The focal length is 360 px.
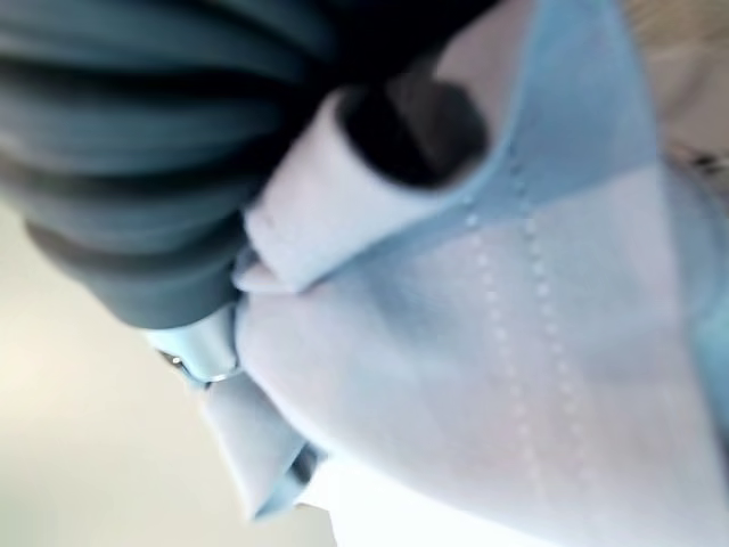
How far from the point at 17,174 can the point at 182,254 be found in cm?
6.9

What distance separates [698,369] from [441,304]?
0.068m

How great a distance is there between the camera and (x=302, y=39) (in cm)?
5.0

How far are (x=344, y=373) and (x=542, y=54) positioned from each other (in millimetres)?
73

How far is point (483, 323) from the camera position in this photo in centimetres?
7.4

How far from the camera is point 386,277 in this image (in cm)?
7.1

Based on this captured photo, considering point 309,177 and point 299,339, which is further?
point 299,339

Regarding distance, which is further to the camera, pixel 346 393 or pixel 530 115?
pixel 346 393

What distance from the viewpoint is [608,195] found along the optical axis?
6.6 cm

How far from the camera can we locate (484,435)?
0.323ft

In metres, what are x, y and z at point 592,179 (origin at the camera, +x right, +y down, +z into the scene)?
(0.044, -0.020, 0.065)

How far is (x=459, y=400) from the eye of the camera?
0.091 meters

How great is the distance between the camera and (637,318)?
8.7 centimetres

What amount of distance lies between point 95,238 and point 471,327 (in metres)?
0.086

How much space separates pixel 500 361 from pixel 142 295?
3.23 inches

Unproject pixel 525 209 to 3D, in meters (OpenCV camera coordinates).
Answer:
(0.032, -0.015, 0.065)

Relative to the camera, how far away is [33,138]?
9.2 cm

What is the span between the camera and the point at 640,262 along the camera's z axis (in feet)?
0.235

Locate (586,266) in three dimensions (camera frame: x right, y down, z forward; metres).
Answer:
(0.046, -0.005, 0.070)

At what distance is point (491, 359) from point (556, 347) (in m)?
0.014

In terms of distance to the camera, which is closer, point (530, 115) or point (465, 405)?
point (530, 115)
